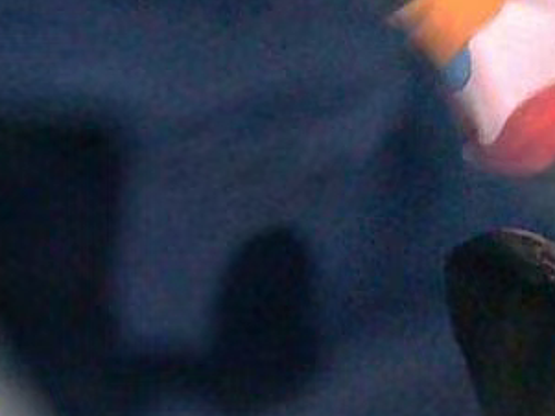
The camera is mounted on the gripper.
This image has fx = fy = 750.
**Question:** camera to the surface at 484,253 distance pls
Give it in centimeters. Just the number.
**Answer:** 10.0

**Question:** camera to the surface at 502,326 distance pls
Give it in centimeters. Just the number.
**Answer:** 9.4

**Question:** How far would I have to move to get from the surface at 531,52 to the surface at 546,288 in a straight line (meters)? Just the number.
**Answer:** 0.545

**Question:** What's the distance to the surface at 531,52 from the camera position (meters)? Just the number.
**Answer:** 0.591

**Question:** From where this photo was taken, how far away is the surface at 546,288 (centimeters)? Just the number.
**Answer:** 8.5

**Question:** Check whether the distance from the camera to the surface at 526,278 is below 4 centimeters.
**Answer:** no

